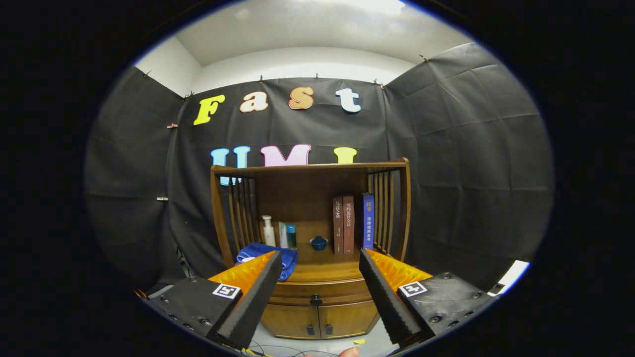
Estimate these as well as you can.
camera-to-teal container @ (290, 236) distance: 621 mm
the wooden cabinet @ (317, 297) range from camera: 379 mm
depth reading for the small blue bowl @ (318, 243): 629 mm
dist the small blue bowl @ (318, 243) to the wooden cabinet @ (317, 297): 275 mm
the teal container @ (290, 236) to the surface at (252, 166) dist: 702 mm
greater camera distance (the white bottle @ (268, 231), the surface at (219, 140)): the surface at (219, 140)
